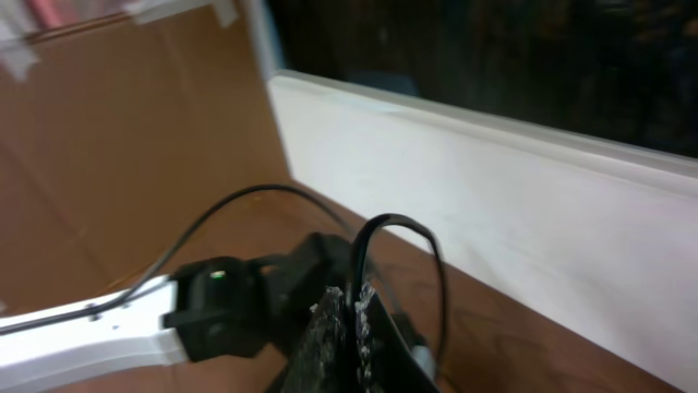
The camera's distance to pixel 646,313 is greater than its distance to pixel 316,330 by 0.488 metres.
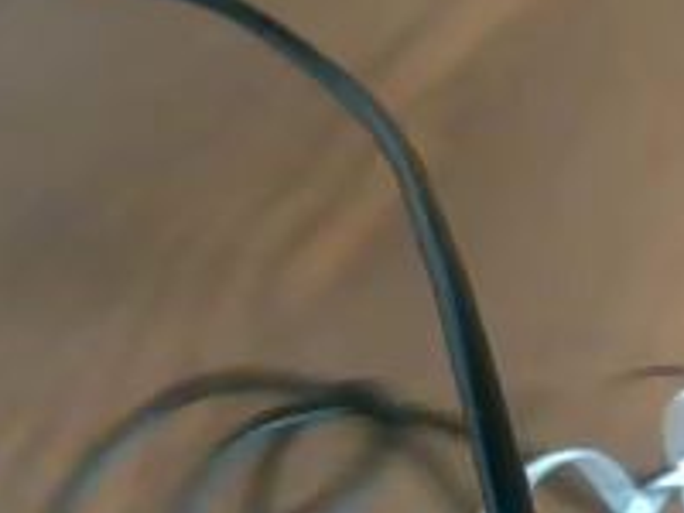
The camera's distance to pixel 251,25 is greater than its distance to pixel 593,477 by 0.098 metres.
